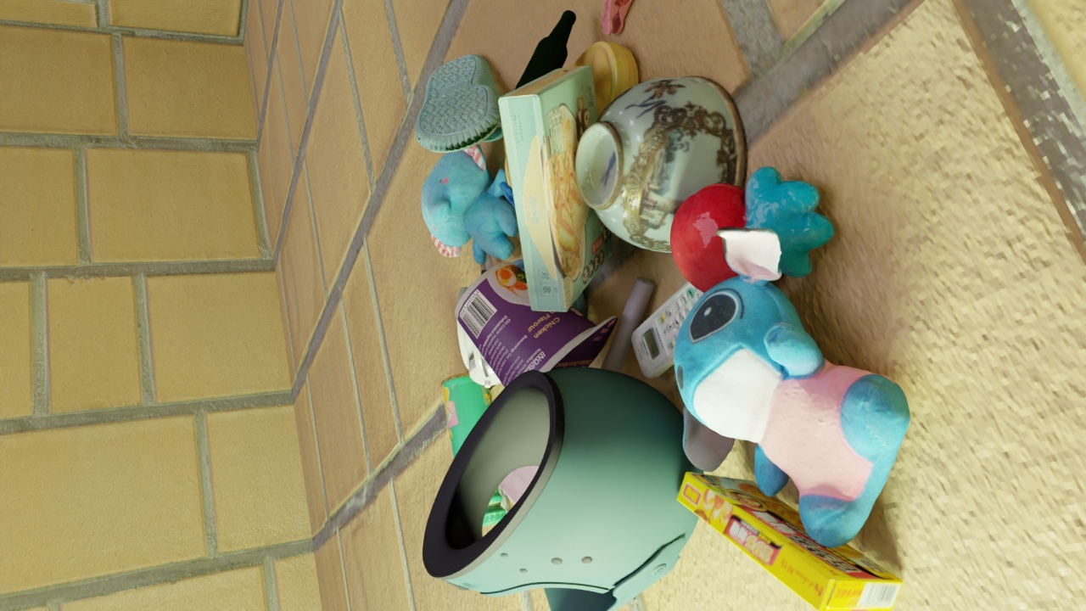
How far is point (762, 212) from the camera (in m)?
0.558
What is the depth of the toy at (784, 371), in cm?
54.0
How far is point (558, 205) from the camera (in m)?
0.697
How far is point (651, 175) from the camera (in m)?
0.626
